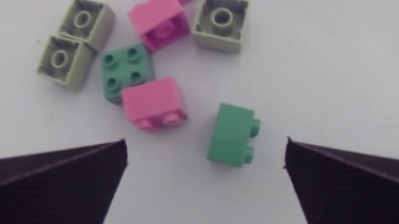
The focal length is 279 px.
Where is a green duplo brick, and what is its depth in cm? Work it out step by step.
Location: (233, 134)
Edges: (227, 164), (241, 107)
Size in pixels = sqrt((241 - 227)**2 + (164 - 107)**2) = 59 px
Physical size ~ 3.1 cm
Distance from the camera = focal length * physical size / size in pixels = 279 * 3.1 / 59 = 14.7 cm
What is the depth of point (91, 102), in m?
0.187
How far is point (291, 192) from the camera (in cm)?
15.9
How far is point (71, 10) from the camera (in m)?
0.186
